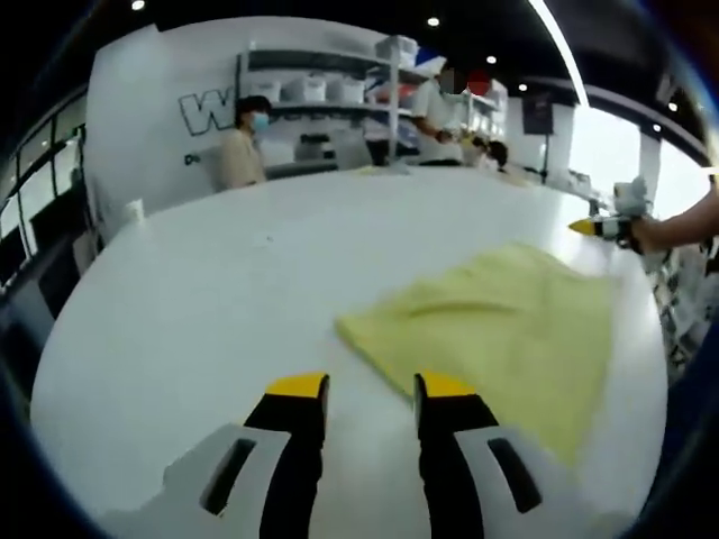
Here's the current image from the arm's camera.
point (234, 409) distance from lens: 0.13 m
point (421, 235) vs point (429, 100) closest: point (421, 235)
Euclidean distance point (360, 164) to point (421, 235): 1.55 m
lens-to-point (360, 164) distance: 1.73 m
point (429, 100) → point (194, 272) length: 1.73 m
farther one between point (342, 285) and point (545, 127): point (545, 127)
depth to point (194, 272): 0.28 m
